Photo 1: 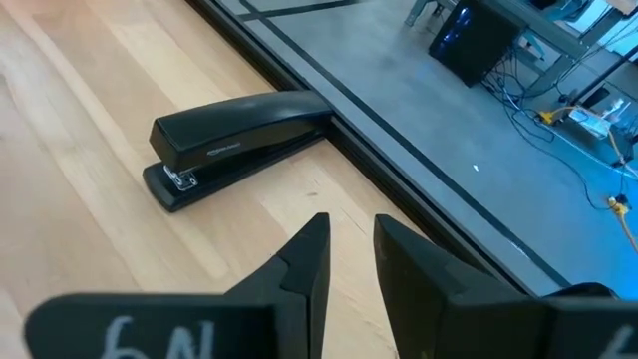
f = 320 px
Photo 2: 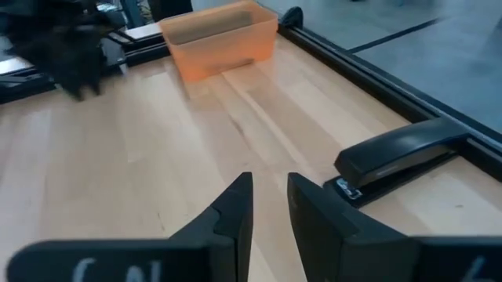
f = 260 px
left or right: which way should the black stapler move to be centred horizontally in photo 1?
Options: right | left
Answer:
right
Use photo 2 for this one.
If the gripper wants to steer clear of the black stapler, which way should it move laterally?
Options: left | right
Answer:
left
